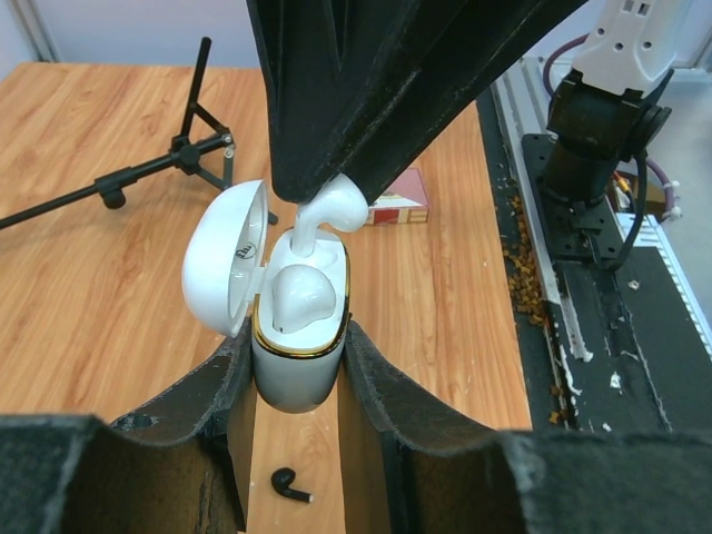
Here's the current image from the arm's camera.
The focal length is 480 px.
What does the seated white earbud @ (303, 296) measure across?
roughly 15 millimeters
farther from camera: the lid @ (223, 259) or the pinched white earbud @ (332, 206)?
the pinched white earbud
